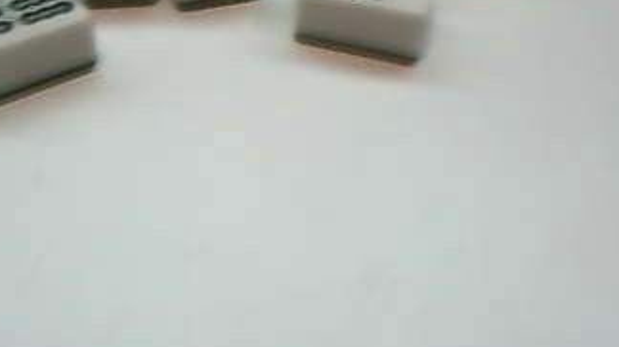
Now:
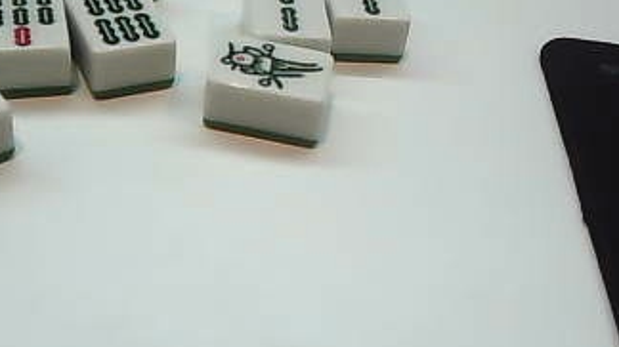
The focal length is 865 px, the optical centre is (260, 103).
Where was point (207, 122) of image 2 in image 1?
[298, 36]
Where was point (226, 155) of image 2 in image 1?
[317, 70]
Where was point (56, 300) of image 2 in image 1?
[141, 218]
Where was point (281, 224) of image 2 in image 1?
[379, 144]
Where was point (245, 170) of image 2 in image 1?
[339, 87]
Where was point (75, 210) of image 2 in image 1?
[160, 125]
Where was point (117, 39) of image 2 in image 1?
out of view
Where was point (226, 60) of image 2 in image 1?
out of view
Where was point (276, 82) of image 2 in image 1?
out of view
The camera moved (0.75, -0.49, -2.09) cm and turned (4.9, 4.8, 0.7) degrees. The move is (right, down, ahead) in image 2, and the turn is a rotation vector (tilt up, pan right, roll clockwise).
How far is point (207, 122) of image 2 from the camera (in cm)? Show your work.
In image 1: (298, 36)
Lens distortion: small
With the camera's turn undone = (298, 36) rotated by (-4.9, -4.8, -0.7) degrees = (225, 110)
Parallax in x = 225 - 207 = 18 px
Pixels from centre = 225 - 260 = -35 px
Depth = (focal length * move right - pixels from centre * move ahead) / parallax = (865 * 0.75 - (-35) * (-2.09)) / 18 = (648.75 - 73.15) / 18 = 575.6 / 18 = 32.0 cm
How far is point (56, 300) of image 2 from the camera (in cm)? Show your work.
In image 1: (141, 218)
Lens distortion: small
With the camera's turn undone = (141, 218) rotated by (-4.9, -4.8, -0.7) degrees = (66, 299)
Parallax in x = 66 - 56 = 10 px
Pixels from centre = 66 - 260 = -194 px
Depth = (focal length * move right - pixels from centre * move ahead) / parallax = (865 * 0.75 - (-194) * (-2.09)) / 10 = (648.75 - 405.46) / 10 = 243.29 / 10 = 24.3 cm
